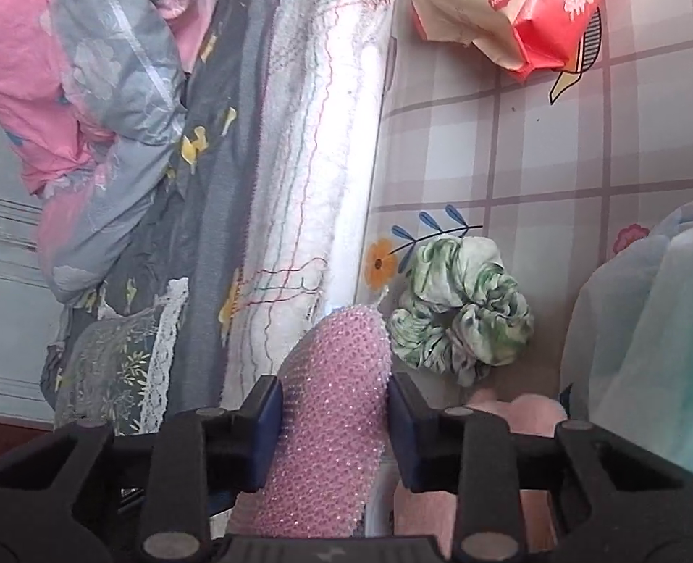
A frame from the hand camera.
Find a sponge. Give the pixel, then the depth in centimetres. x=331, y=421, 12.0 cm
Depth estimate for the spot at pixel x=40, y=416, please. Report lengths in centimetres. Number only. 233.7
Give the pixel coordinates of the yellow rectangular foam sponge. Yellow rectangular foam sponge not visible
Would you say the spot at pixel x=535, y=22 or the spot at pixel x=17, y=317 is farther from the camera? spot at pixel x=17, y=317
